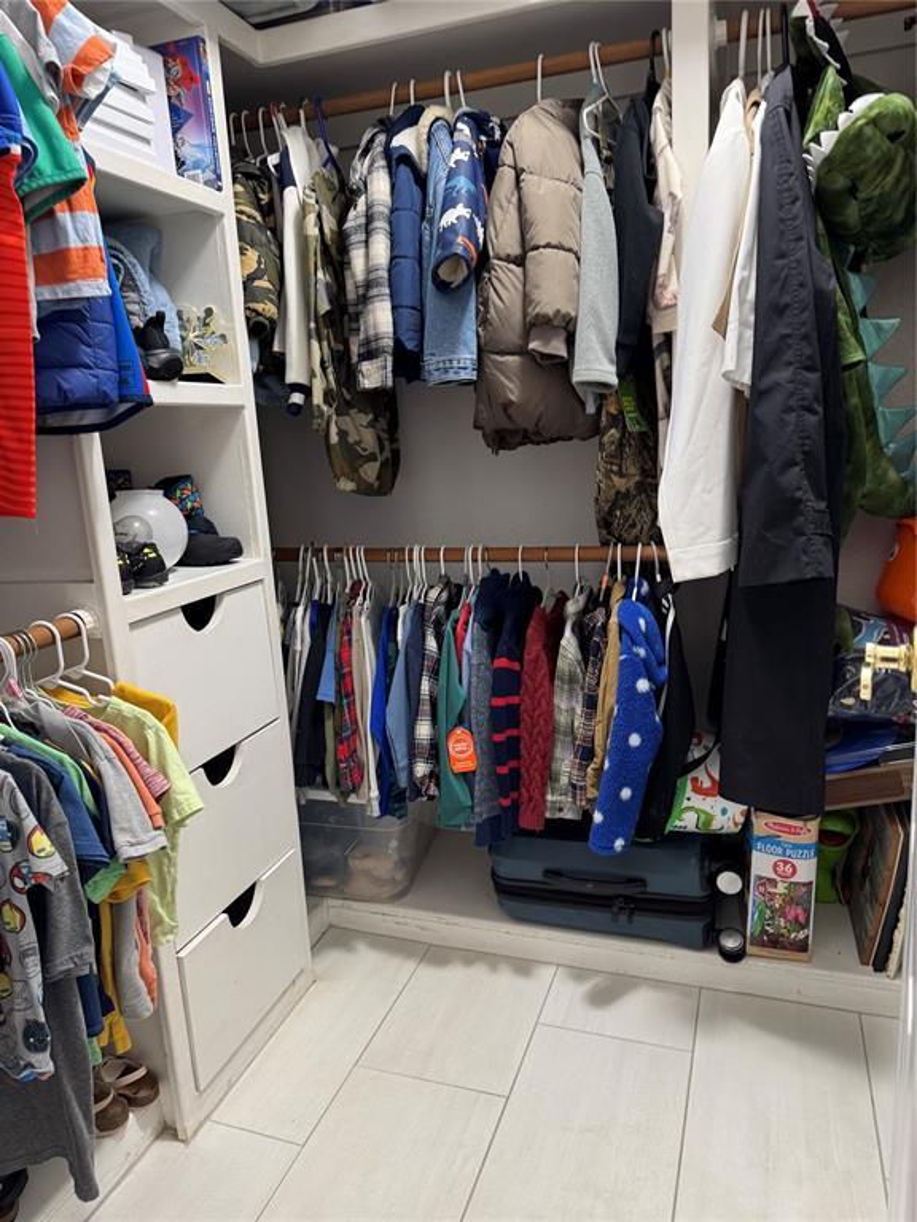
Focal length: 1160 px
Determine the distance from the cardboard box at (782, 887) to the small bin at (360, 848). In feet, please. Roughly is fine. 3 feet
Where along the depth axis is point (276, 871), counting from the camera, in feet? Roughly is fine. 9 feet
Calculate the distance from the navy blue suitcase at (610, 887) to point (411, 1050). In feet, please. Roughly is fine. 2 feet
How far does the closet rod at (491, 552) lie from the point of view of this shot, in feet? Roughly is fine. 9 feet
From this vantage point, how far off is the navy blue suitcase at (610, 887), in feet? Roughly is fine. 9 feet
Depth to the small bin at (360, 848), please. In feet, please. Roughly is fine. 10 feet
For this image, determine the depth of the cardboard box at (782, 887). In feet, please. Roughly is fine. 8 feet
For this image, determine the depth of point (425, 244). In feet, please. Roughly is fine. 8 feet
